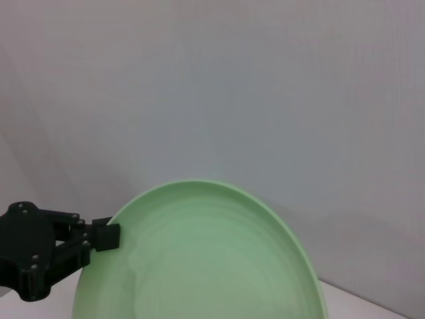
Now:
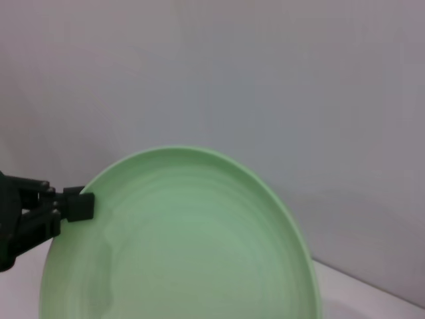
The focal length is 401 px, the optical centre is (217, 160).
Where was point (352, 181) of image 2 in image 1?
[356, 203]
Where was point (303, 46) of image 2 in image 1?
[303, 81]
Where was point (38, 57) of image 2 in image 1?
[57, 90]
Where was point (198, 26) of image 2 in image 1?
[207, 62]
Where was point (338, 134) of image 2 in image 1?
[339, 159]
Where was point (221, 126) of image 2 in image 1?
[230, 152]
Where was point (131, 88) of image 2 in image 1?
[145, 118]
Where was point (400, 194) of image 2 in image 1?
[400, 214]
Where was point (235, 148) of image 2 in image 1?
[244, 173]
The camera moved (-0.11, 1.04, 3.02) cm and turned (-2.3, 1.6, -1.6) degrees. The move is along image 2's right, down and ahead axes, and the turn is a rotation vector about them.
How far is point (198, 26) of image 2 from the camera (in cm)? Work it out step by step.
In image 1: (207, 62)
Lens distortion: small
Corrected for the turn = (207, 62) rotated by (2.3, -1.6, 1.6) degrees = (199, 44)
Disparity in y = 44 - 26 = 18 px
Pixels from centre = 44 - 160 = -116 px
Depth = (focal length * move down - pixels from centre * move ahead) / disparity = (401 * 1.04 - (-116) * 3.02) / 18 = (417.04 - (-350.32)) / 18 = 767.36 / 18 = 42.6 cm
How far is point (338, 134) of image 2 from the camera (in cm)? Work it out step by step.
In image 1: (339, 159)
Lens distortion: small
Corrected for the turn = (339, 159) rotated by (2.3, -1.6, 1.6) degrees = (327, 146)
Disparity in y = 146 - 134 = 12 px
Pixels from centre = 146 - 160 = -14 px
Depth = (focal length * move down - pixels from centre * move ahead) / disparity = (401 * 1.04 - (-14) * 3.02) / 12 = (417.04 - (-42.28)) / 12 = 459.32 / 12 = 38.3 cm
